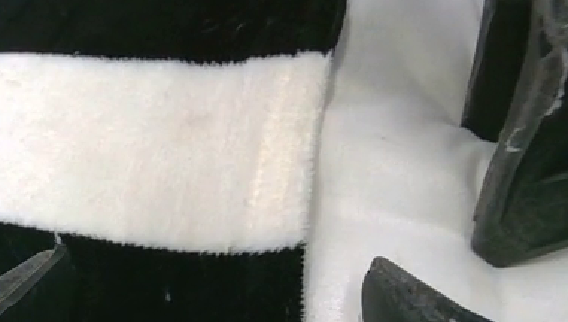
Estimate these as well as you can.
Q1. If you stretched a string from the pillow at (527,307) straight to the pillowcase at (51,143), how long would it be?
a) 81 mm
b) 149 mm
A1. b

Q2. What's the camera depth reading for the pillow at (527,307)?
a) 160 mm
b) 112 mm
c) 79 mm
A2. a

Q3. Is it the pillowcase at (51,143) or the spot at pixel (428,225) that's farther from the camera?
a) the spot at pixel (428,225)
b) the pillowcase at (51,143)
A3. b

